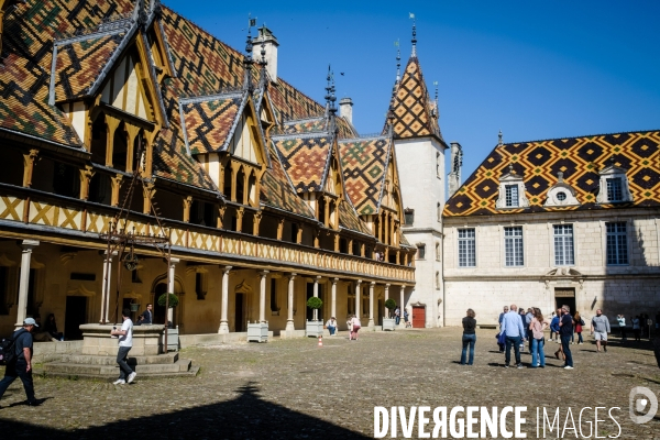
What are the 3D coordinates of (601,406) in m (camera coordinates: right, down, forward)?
(4.01, 2.76, 9.52)

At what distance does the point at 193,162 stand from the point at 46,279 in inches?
289

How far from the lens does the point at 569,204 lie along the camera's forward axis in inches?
1651

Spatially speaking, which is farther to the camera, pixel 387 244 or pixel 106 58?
pixel 387 244

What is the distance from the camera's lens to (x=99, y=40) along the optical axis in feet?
64.1

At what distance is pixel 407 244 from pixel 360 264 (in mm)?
8618

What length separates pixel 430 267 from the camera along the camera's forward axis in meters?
43.4

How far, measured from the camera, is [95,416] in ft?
26.9

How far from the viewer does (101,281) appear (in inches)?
771

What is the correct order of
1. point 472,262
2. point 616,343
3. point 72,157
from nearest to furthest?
1. point 72,157
2. point 616,343
3. point 472,262

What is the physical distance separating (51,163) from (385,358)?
10.7m

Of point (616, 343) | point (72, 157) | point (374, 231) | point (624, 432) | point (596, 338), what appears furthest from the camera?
point (374, 231)

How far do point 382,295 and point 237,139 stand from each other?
2016 cm

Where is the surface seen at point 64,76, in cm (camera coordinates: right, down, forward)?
(-763, -412, 1848)

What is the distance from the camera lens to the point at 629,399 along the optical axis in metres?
10.3

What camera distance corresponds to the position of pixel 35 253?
57.2 feet

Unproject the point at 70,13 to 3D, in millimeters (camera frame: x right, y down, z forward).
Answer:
(-8903, -7089, 22109)

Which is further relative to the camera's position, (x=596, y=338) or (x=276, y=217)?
(x=276, y=217)

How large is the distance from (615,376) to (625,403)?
4.12m

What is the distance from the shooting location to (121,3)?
26.2m

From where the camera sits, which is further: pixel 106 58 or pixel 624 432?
pixel 106 58

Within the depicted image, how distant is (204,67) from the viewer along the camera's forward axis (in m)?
30.8

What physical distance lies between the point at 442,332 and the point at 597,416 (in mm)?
27141
